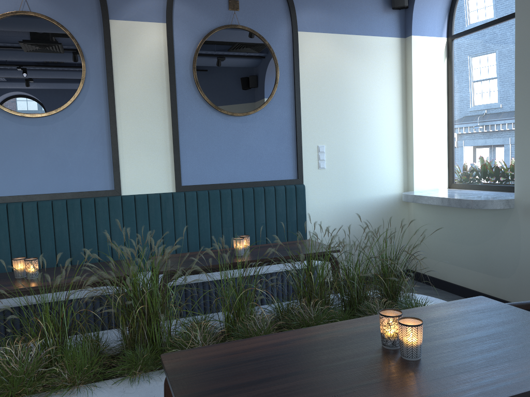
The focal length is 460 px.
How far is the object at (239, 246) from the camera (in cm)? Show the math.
Edges: (239, 237), (240, 256)
Actual span ≈ 13.7 cm
Apparent span = √((240 - 239)² + (256 - 237)²) = 19 px
Distance = focal length · actual span / apparent span = 460 · 13.7 / 19 = 331.7 cm
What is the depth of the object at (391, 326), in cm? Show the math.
Edges: (391, 309), (387, 349)
Actual span ≈ 13.8 cm
Apparent span = √((391 - 387)² + (349 - 309)²) = 40 px
Distance = focal length · actual span / apparent span = 460 · 13.8 / 40 = 158.7 cm
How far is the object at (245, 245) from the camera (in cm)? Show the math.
Edges: (243, 234), (248, 250)
Actual span ≈ 11.5 cm
Apparent span = √((248 - 243)² + (250 - 234)²) = 17 px
Distance = focal length · actual span / apparent span = 460 · 11.5 / 17 = 311.2 cm
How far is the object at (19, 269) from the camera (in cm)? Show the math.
Edges: (18, 257), (19, 278)
Actual span ≈ 13.1 cm
Apparent span = √((19 - 18)² + (278 - 257)²) = 21 px
Distance = focal length · actual span / apparent span = 460 · 13.1 / 21 = 287.0 cm
